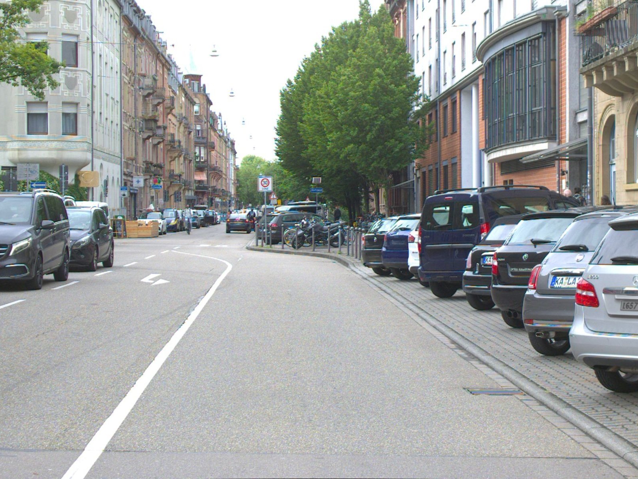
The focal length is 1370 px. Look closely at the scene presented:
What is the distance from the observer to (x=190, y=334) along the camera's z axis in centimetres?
1690

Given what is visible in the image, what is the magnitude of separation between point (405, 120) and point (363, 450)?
207 feet

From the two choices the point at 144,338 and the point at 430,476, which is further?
the point at 144,338

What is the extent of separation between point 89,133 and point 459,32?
2056cm

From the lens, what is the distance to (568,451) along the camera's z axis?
909 cm

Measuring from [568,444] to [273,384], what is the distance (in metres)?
3.54

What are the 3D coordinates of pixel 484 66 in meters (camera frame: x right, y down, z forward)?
(7.49, -7.76, 61.74)

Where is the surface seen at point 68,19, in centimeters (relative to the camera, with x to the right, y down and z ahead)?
(-1334, -1160, 7266)

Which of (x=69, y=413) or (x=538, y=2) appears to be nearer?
(x=69, y=413)

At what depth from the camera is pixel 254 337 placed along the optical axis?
659 inches

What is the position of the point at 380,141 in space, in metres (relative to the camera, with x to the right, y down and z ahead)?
(3.06, -4.84, 67.98)

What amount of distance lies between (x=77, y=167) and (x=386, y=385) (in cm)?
4959

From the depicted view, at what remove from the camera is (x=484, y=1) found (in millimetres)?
62004

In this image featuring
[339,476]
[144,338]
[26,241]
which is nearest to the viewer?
[339,476]

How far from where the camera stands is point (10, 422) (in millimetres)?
9836

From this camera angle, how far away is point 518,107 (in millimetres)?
46928

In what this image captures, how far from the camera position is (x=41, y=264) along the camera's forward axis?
25.1 metres

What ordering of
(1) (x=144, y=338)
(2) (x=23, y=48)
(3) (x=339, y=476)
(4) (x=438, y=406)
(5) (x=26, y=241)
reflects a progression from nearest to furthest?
1. (3) (x=339, y=476)
2. (4) (x=438, y=406)
3. (1) (x=144, y=338)
4. (5) (x=26, y=241)
5. (2) (x=23, y=48)

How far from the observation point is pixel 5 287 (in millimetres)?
26146

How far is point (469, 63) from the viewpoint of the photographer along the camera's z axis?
6702 cm

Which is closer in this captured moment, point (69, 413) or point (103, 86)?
point (69, 413)

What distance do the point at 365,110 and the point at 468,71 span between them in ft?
18.0

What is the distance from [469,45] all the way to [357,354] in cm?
5344
